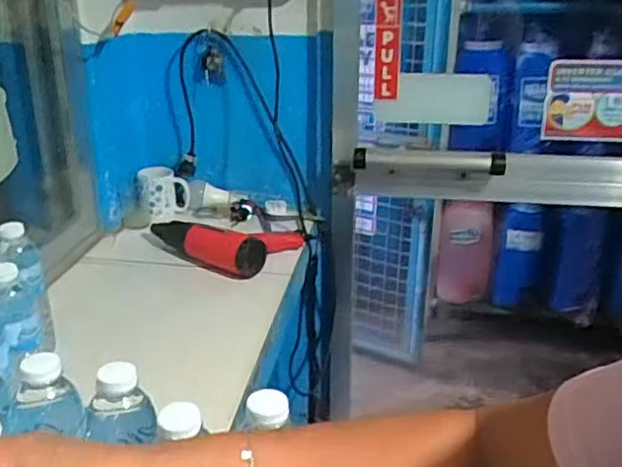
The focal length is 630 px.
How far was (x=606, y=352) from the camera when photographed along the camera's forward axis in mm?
2466

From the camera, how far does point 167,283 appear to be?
1.172m

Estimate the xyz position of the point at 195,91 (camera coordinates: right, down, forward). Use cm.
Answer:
(-23.9, -29.5, 129.9)

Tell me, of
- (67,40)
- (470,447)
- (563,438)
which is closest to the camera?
(563,438)

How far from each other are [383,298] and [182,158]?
3.718ft

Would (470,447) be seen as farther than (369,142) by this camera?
No

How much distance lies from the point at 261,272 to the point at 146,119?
0.421 metres

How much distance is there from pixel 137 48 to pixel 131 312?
1.672ft

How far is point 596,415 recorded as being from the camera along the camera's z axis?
0.333 meters

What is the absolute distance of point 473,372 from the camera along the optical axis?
7.682 ft

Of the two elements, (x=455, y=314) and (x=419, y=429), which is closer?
(x=419, y=429)

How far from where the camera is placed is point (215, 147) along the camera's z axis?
137.4cm

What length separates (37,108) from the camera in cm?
118.2

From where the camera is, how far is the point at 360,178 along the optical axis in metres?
1.286

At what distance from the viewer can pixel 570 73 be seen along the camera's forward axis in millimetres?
1220

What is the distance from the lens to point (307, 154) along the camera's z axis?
1.428m

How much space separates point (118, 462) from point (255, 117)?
3.426 feet

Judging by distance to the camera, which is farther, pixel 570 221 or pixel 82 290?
pixel 570 221

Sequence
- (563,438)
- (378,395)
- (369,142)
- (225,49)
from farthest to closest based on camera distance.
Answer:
(378,395)
(369,142)
(225,49)
(563,438)

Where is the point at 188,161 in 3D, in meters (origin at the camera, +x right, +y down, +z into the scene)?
(-0.268, -0.159, 1.379)

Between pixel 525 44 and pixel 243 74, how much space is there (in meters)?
1.216

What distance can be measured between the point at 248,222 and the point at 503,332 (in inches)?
56.78

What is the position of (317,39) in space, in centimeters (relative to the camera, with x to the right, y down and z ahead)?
(1.4, -39.1, 127.3)
